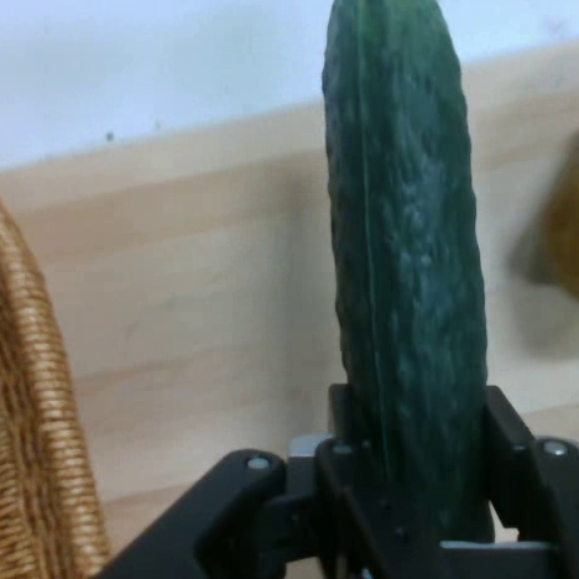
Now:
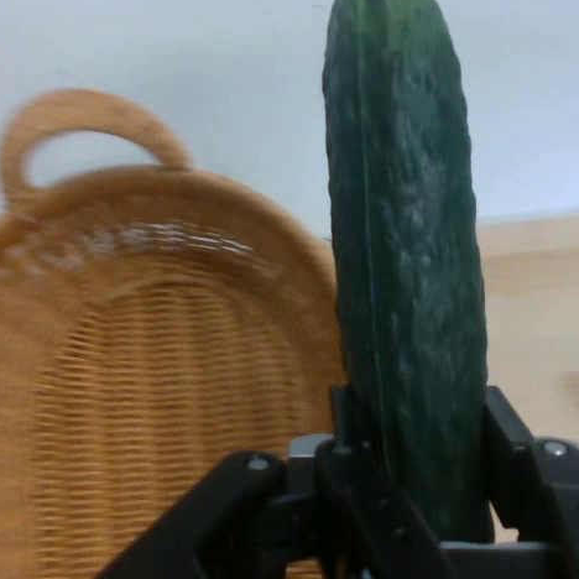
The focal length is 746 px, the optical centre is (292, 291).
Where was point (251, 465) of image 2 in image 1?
on the gripper
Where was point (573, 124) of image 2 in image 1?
out of view
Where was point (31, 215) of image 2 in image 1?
out of view
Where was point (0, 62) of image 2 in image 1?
out of view
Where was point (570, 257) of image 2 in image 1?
hidden
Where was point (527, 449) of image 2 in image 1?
on the gripper
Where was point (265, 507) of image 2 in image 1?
on the gripper
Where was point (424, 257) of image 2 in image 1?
moved
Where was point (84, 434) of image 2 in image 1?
out of view
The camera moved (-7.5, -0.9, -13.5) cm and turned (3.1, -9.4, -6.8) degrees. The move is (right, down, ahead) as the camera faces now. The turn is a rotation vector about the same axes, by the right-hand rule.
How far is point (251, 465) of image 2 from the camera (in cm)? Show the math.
Same point in image 1: it moves with the camera, so can't triangulate
Depth by eye: about 13.3 cm
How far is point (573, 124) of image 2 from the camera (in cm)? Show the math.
Same point in image 1: out of view, so can't triangulate
Depth by eye: about 45.6 cm
